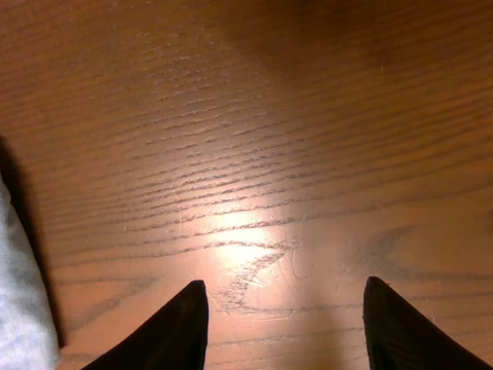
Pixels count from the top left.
> What is the up/down distance the TCP must travel in the tool frame to align with the fabric at (6, 332), in metres?
down 0.116 metres
> Before grasping the fabric at (6, 332), should you move the gripper right? Write 1 for yes and 0 for no.
0
> if the hand moves 0.2 metres straight ahead, does it still fall short of the fabric at (6, 332)
Write 1 for yes and 0 for no.
0
